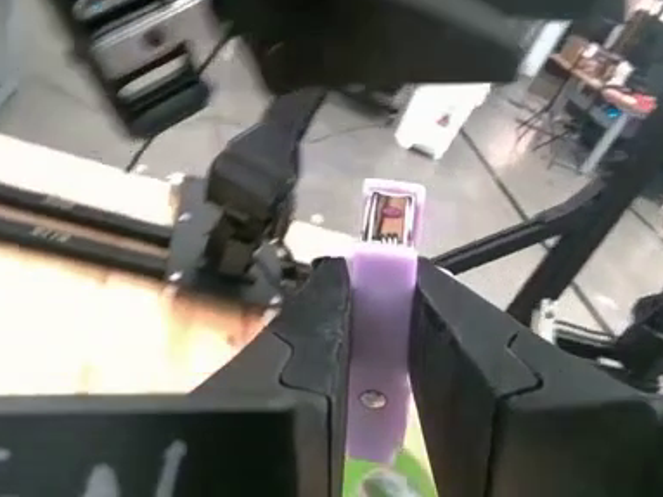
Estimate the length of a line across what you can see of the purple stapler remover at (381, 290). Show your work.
Physical span: about 5.2 cm
Endpoints: (369, 458), (390, 180)
Span in pixels = sqrt((390 - 369)^2 + (458 - 180)^2) = 279 px
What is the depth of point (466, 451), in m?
0.071
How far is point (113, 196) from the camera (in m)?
0.656
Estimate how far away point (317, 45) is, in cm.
15.5
